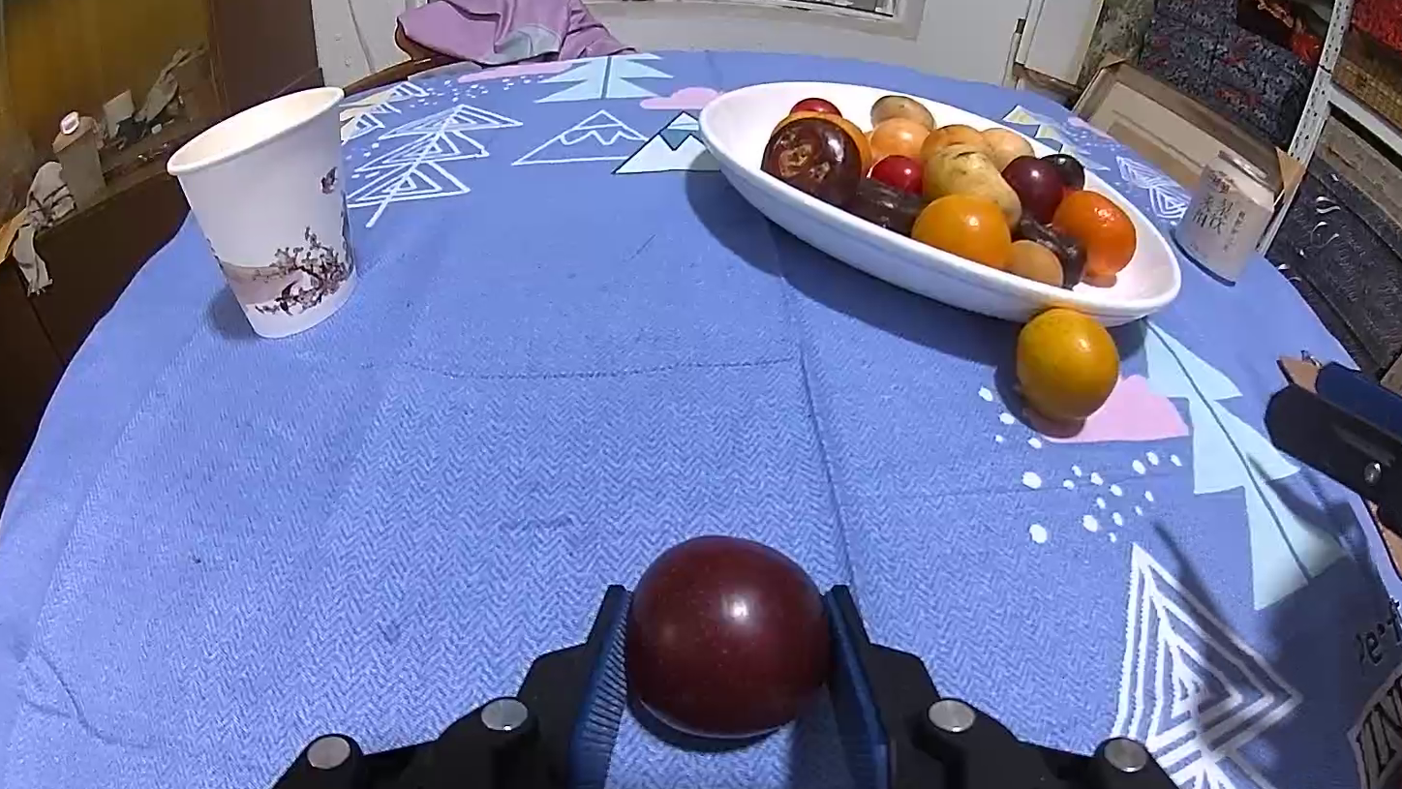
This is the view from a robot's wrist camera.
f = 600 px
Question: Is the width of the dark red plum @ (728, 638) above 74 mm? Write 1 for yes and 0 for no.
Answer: 0

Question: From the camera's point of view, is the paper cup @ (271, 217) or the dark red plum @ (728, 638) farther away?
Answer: paper cup

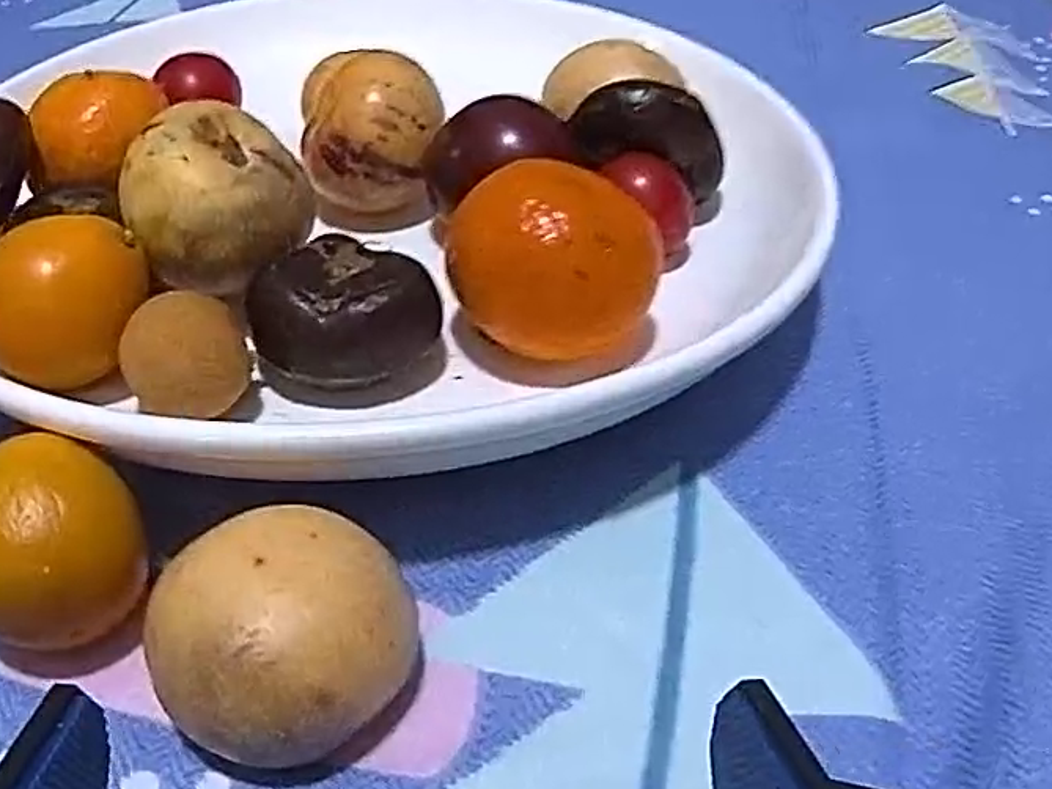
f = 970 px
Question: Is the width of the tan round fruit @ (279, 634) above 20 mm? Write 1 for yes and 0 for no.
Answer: 1

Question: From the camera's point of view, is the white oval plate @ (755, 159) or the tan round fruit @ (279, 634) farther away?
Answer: white oval plate

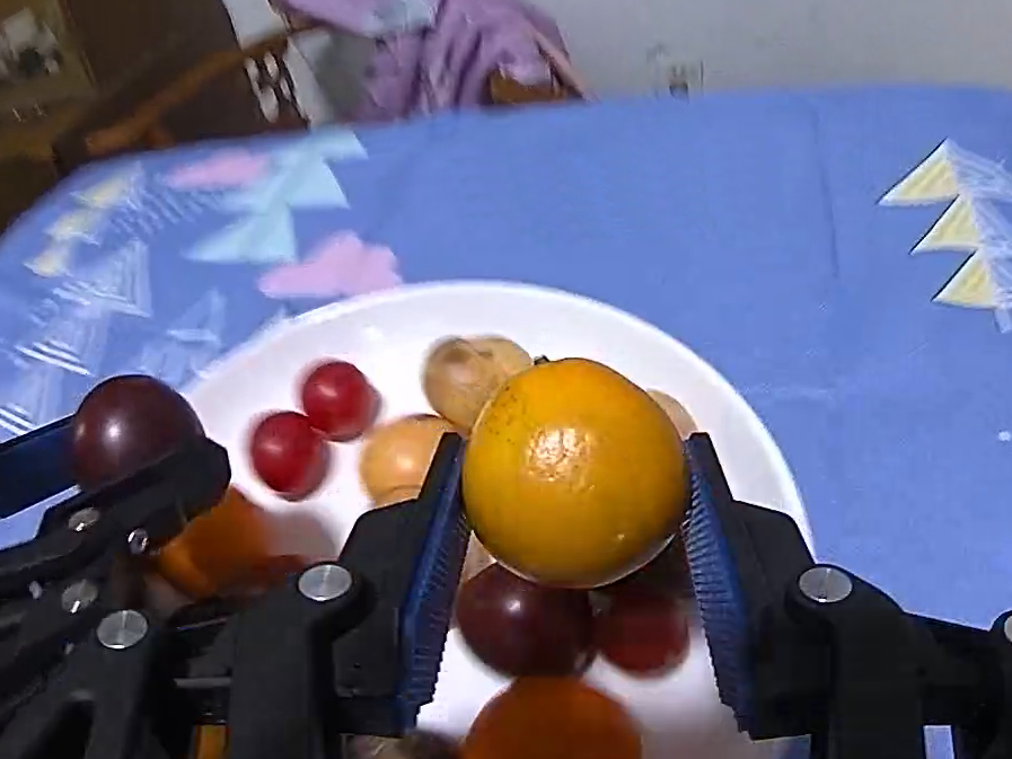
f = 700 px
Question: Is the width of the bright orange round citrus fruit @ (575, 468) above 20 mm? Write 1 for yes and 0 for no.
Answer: 1

